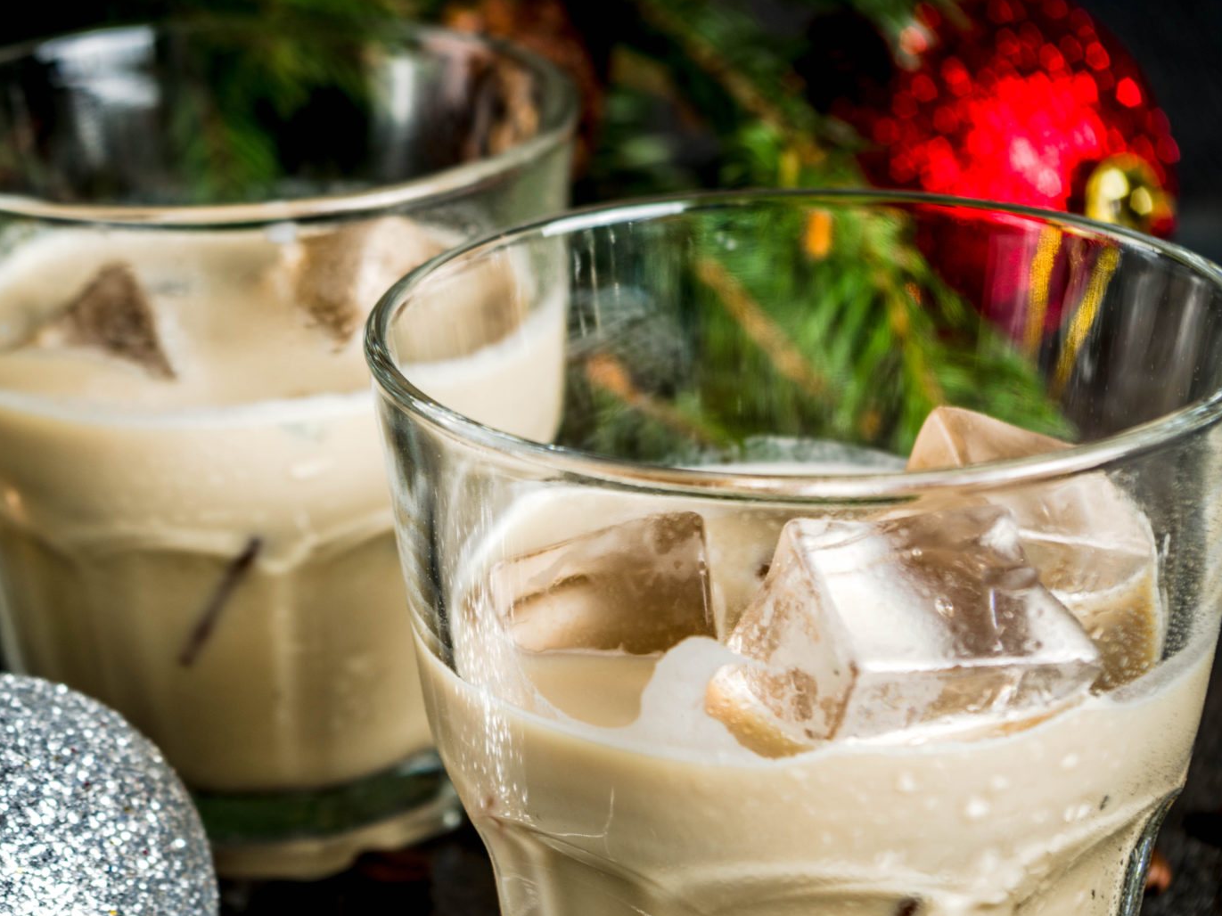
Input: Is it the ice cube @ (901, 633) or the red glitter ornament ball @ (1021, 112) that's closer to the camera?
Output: ice cube
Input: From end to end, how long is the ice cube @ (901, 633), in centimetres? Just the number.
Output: 3.3
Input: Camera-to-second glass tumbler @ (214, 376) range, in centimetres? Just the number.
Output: 33.9
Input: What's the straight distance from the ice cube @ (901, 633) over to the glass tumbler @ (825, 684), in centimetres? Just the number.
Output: 0.8
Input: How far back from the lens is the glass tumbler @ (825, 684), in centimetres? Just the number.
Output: 25.8
